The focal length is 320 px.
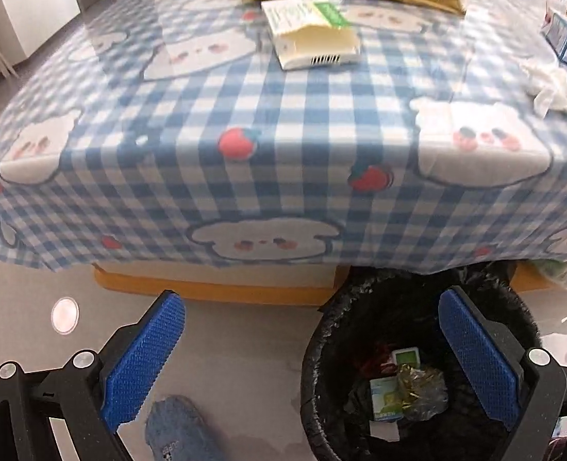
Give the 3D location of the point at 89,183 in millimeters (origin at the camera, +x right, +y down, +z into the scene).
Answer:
(-144, -32, 201)

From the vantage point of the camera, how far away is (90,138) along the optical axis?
19.1 centimetres

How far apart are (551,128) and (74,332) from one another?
87.4 centimetres

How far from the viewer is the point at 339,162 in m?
0.171

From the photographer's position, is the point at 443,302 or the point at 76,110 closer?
the point at 443,302

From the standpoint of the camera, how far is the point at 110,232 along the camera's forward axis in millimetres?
262

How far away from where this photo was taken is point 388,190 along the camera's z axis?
18.6 centimetres

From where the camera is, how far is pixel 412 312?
0.399m

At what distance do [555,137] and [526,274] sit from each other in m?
0.335

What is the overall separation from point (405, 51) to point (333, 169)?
0.137 m

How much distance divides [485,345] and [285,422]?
0.530 meters

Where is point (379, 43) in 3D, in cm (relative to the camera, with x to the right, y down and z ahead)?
(7.7, -15.5, 22.2)

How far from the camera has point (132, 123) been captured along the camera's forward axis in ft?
0.631

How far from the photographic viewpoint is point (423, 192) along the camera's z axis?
184 mm

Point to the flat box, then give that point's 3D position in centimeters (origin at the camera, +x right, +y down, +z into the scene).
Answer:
(313, 36), at (2.0, -14.0, 19.9)

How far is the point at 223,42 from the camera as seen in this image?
0.242 m

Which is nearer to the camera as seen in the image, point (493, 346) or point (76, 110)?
point (493, 346)

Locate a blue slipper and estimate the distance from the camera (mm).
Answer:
(189,446), 442 mm

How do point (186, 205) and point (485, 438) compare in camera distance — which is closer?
point (186, 205)
